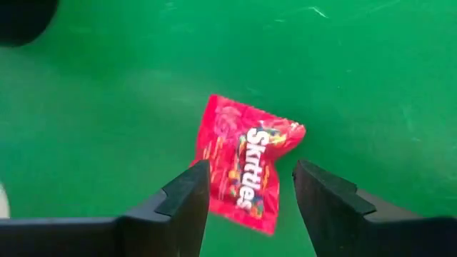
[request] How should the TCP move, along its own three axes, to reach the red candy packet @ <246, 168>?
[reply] 2 millimetres left, then 22 millimetres down, then 37 millimetres forward.
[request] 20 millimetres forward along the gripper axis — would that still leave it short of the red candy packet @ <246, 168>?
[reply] Yes.
